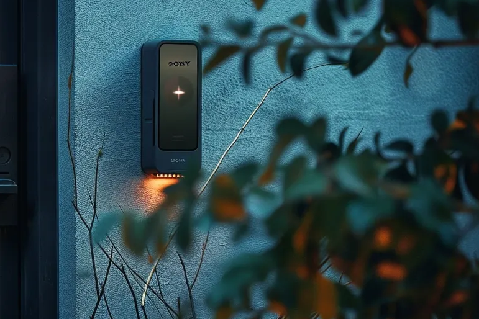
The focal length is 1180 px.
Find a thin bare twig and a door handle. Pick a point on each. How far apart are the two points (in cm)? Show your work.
Thin bare twig: at (213, 174), depth ≈ 152.7 cm
Door handle: at (1, 146), depth ≈ 154.6 cm
Gap in the image plane ≈ 28.0 cm
Depth gap = 154.6 − 152.7 = 1.9 cm
Total distance = √(gap in the image plane² + depth gap²) = √(28.0² + 1.9²) = 28.1 cm
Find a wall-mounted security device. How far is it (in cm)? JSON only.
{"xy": [171, 107], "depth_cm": 147.8}
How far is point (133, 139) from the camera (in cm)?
150.5
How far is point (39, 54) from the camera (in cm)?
153.0
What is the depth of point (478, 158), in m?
0.855
